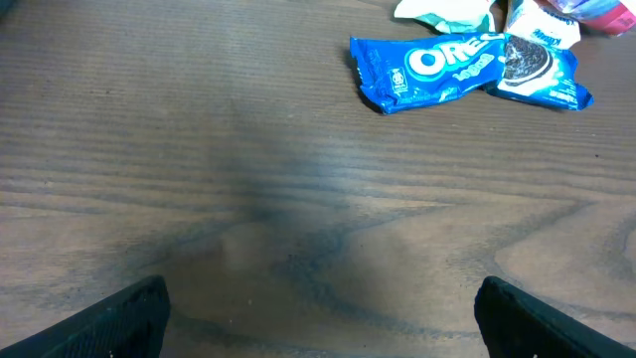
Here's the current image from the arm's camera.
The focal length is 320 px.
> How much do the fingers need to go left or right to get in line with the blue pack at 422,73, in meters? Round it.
right by 0.07
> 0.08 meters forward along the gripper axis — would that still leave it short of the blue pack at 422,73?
yes
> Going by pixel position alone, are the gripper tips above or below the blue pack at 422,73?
below
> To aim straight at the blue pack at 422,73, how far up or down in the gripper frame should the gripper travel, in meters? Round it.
up by 0.04
